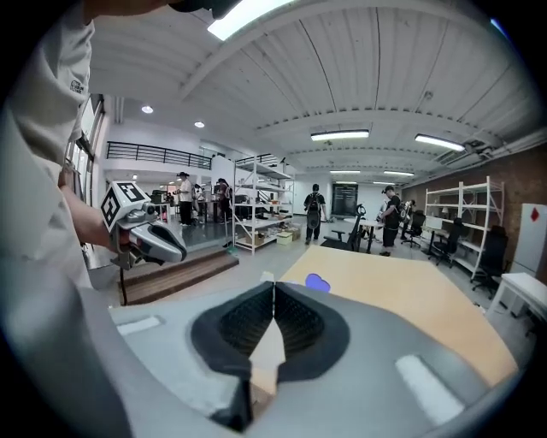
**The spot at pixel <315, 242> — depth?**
370.8 cm

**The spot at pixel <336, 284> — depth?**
54.6 cm

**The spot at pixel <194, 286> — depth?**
149.0 cm

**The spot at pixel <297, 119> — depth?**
237.9 cm

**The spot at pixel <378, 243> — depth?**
347.3 cm

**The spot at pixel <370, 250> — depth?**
300.2 cm

